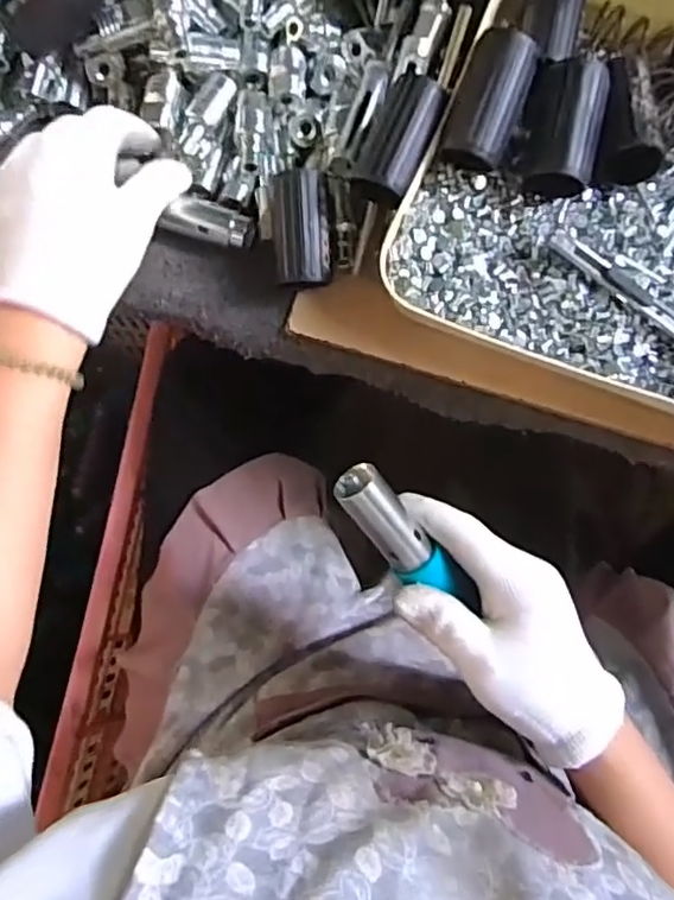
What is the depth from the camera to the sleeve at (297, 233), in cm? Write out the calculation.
Opposite edges: (301, 167), (305, 286)
True size across the line of sight: about 6.8 cm
Size in the image = sqrt((305 - 301)^2 + (286 - 167)^2) = 119 px
Focal length: about 680 px
Depth = focal length * true size / size in the image = 680 * 6.8 / 119 = 38.9 cm
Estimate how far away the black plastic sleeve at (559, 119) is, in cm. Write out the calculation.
Opposite edges: (577, 56), (546, 199)
True size across the line of sight: about 7.8 cm
Size in the image = sqrt((577 - 546)^2 + (199 - 56)^2) = 146 px
Depth = focal length * true size / size in the image = 680 * 7.8 / 146 = 36.3 cm
